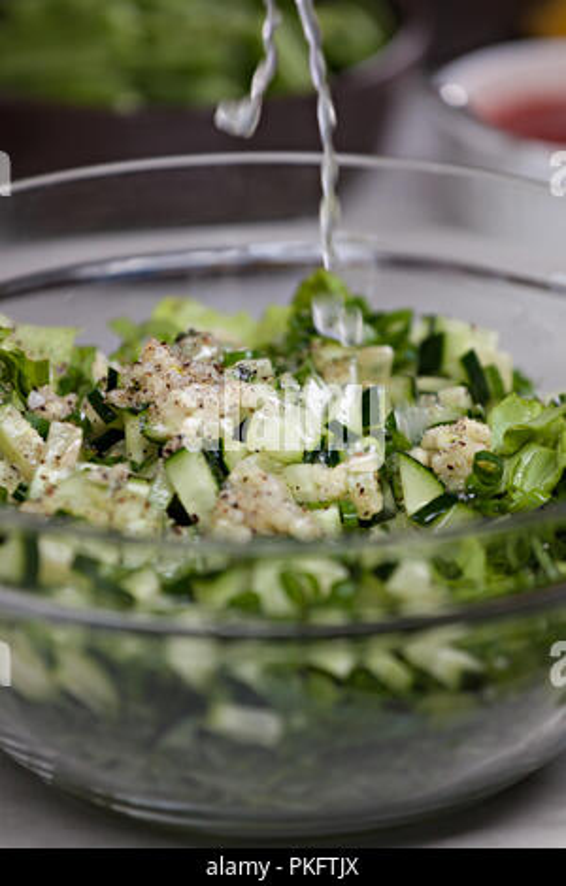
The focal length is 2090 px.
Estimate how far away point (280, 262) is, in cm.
89.0
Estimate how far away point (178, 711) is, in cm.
61.0
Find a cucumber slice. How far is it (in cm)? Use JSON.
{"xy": [57, 457], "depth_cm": 68.8}
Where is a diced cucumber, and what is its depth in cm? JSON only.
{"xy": [193, 483], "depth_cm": 66.5}
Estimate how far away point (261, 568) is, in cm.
58.1
